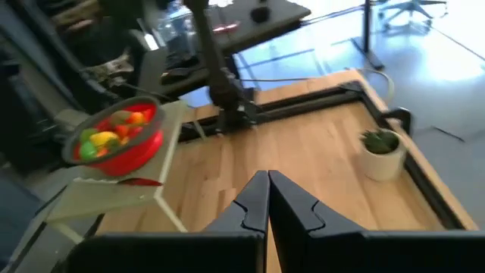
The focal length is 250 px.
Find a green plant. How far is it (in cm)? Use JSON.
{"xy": [380, 140], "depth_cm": 46.7}
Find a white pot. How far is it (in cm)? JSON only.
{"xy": [381, 165], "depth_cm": 46.2}
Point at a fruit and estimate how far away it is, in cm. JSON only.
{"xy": [100, 137], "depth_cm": 45.8}
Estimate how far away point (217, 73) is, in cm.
65.0
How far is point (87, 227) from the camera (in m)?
0.62
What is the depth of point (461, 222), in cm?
38.3
